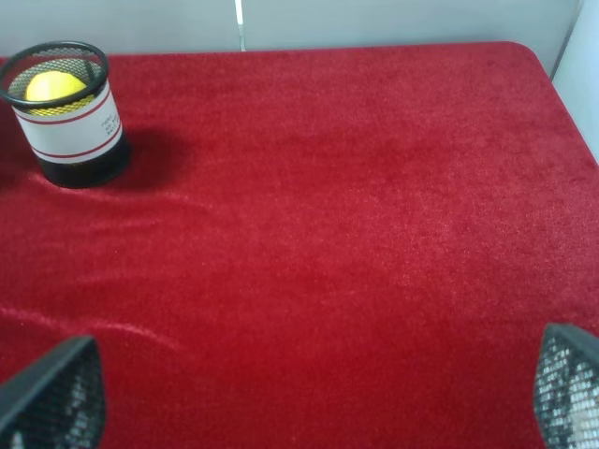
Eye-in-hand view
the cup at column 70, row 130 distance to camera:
46 cm
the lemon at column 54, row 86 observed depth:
47 cm
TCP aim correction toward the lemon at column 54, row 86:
20 cm left; 0 cm up
